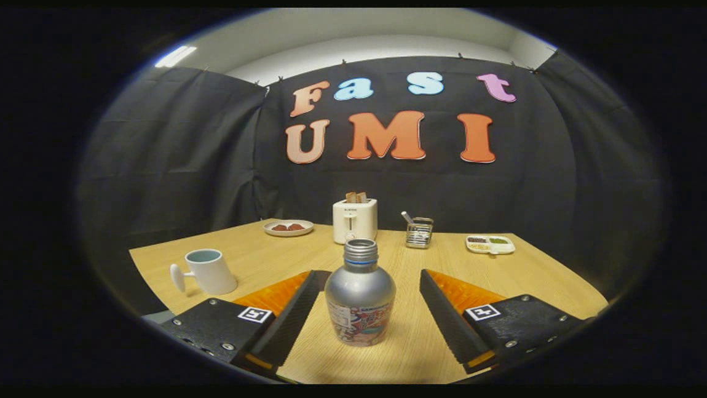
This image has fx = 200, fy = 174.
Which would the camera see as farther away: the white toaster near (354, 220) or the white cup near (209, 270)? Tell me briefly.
The farther one is the white toaster.
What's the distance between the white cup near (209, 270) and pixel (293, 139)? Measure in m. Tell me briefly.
About 1.054m, straight-line.
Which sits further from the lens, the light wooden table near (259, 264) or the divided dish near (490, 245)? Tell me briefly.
The divided dish lies farther out.
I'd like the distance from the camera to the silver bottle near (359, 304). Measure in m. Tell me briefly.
Somewhere near 0.158m.
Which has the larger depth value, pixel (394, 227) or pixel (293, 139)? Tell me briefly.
I think pixel (293, 139).
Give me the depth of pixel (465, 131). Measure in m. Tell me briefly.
Depth: 0.785m.
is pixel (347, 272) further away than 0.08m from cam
Yes.
